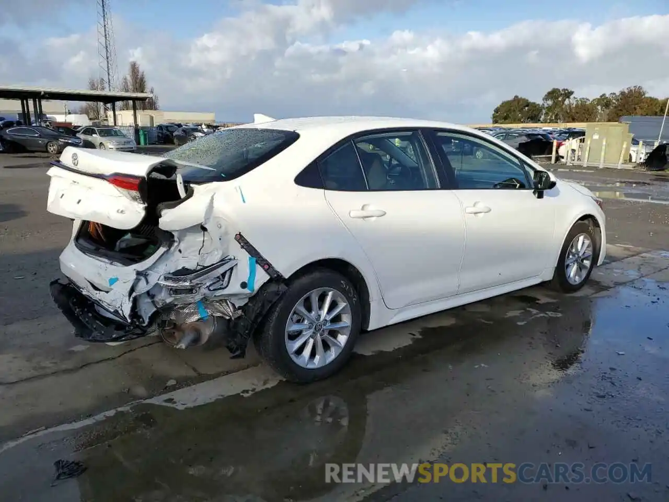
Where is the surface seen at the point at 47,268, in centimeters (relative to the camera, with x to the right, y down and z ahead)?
(-330, 20, 616)

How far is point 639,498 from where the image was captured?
2.66 meters

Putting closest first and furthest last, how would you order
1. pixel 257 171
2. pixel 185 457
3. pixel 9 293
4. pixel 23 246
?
pixel 185 457 < pixel 257 171 < pixel 9 293 < pixel 23 246

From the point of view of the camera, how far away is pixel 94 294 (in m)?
3.46

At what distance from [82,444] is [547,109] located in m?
73.1

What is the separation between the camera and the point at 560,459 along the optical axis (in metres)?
2.94

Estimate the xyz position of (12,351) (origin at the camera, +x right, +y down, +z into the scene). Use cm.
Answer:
(-245, 77, 407)

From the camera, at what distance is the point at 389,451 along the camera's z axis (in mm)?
2984

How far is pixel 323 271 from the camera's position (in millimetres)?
3555

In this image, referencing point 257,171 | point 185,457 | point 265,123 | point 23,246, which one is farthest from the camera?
point 23,246

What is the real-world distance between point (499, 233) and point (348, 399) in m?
2.01

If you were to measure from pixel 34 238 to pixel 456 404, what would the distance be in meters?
6.73

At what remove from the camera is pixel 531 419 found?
10.9 ft

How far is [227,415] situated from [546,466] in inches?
73.1

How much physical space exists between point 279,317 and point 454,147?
2147 millimetres

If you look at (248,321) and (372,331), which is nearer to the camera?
(248,321)

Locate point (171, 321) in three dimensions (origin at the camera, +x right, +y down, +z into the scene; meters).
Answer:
(-1.01, 0.44, 3.33)

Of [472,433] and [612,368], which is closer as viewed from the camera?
[472,433]

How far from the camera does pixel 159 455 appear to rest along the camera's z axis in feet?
9.52

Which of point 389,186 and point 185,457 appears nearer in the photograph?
point 185,457

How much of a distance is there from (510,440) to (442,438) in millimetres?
392

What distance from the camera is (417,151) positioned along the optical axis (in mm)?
4238

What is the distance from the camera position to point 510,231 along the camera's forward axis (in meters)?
4.64
